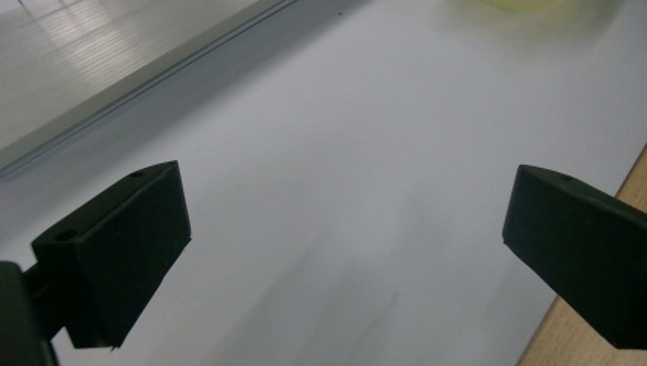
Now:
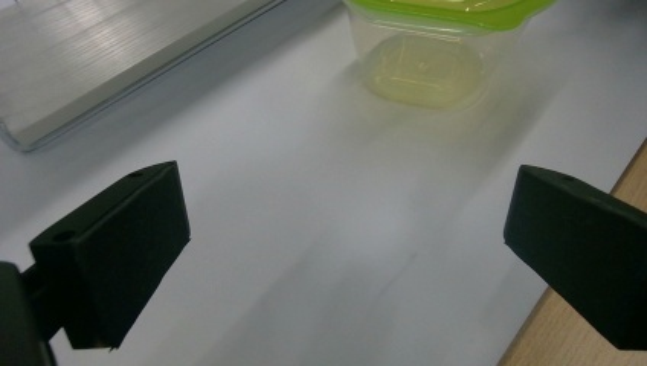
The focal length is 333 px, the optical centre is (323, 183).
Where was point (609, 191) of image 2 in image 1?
hidden
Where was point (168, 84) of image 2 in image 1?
[169, 92]
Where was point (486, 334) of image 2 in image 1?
out of view
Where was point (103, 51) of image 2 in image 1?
[103, 56]
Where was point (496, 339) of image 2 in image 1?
out of view
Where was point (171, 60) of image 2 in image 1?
[173, 67]
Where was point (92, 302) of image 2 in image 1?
on the gripper
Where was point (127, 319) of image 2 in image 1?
on the gripper
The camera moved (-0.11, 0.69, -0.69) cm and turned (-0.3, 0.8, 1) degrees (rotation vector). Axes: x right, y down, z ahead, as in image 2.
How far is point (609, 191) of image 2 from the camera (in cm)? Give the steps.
Same point in image 1: hidden, so can't triangulate
Depth by eye: about 14.9 cm
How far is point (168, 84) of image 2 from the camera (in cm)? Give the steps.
Same point in image 1: (169, 92)
Lens distortion: small
Corrected for the turn = (169, 92) rotated by (0.3, -0.8, -1) degrees = (161, 92)
Disparity in y = 92 - 84 = 8 px, too small to triangulate
Depth by eye: about 21.1 cm
